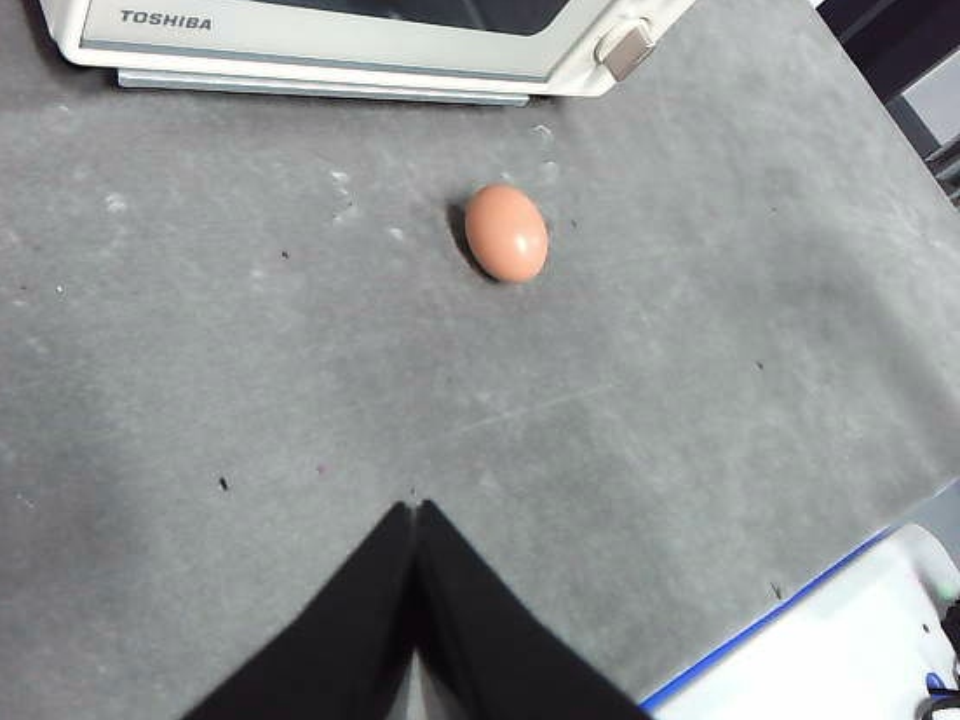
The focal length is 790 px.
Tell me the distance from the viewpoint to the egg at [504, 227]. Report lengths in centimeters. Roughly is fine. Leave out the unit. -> 43
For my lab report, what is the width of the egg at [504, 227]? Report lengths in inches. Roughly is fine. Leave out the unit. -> 2
